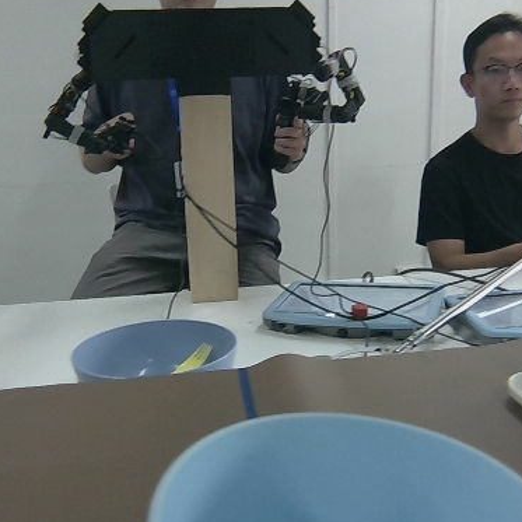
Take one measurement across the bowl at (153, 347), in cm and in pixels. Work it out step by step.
Actual size: about 19.6 cm
Edges: (71, 357), (235, 339)
Size in the image = sqrt((235 - 71)^2 + (357 - 339)^2) = 165 px
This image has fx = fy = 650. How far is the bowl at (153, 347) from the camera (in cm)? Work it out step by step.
Distance from the camera = focal length * actual size / size in the image = 650 * 19.6 / 165 = 77.2 cm
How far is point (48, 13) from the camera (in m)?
2.27
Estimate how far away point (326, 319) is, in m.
1.06
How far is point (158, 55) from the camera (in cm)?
116.1
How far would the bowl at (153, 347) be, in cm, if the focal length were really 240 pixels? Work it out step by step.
Distance from the camera = focal length * actual size / size in the image = 240 * 19.6 / 165 = 28.5 cm
